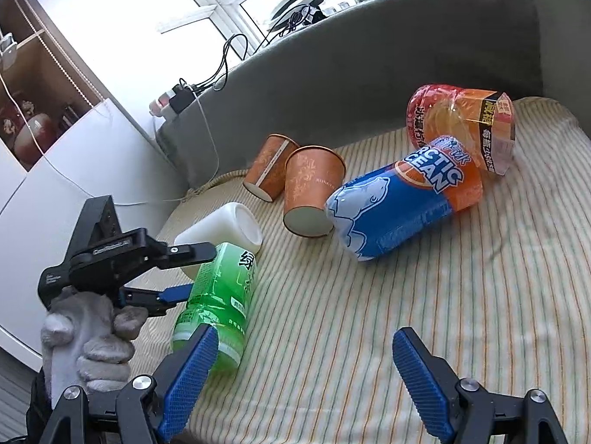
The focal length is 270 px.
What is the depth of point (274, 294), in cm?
26.5
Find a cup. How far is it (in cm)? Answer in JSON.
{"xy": [314, 175], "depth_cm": 26.3}
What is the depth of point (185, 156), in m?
0.59
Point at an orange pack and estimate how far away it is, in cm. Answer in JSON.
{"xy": [481, 118], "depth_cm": 16.0}
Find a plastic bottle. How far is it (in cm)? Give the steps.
Pixel: (223, 286)
Edges: (189, 297), (247, 313)
Apparent span = √((247 - 189)² + (313 - 297)²) = 60 px
True span ≈ 5.5 cm
Distance = focal length × true span / apparent span = 270 × 5.5 / 60 = 24.8 cm
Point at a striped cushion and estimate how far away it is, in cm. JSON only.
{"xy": [529, 290], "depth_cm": 13.2}
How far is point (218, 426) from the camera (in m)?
0.20
